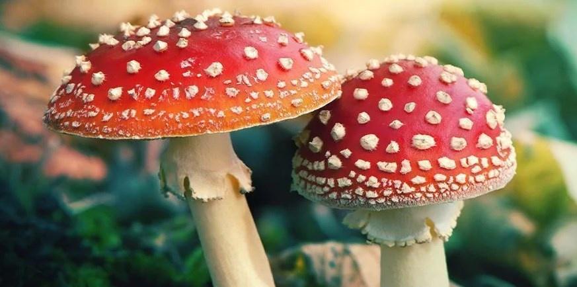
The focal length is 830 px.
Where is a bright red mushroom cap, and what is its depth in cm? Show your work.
Position in the image: (192, 79)
Edges: (51, 97), (329, 63)
Apparent size = √((329 - 51)² + (97 - 63)²) = 280 px
True size ≈ 10.3 cm
Distance = focal length × true size / apparent size = 830 × 10.3 / 280 = 30.5 cm
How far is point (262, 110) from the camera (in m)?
0.300
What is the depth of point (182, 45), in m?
0.310
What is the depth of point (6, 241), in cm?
42.8
